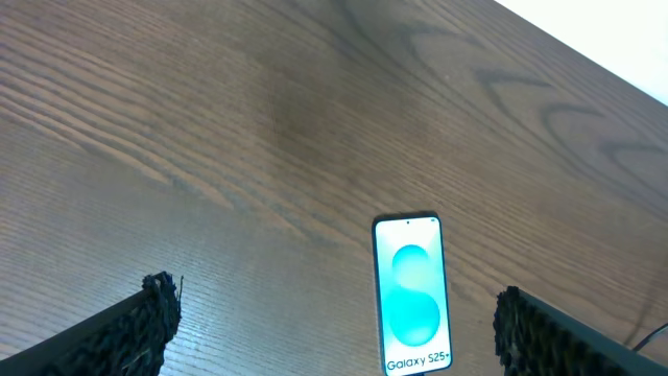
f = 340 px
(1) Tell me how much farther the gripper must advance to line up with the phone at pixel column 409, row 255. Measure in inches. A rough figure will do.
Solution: 8 in or so.
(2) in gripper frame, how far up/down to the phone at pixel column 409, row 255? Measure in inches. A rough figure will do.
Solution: Go 6 in down.
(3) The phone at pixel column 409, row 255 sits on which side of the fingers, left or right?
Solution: right
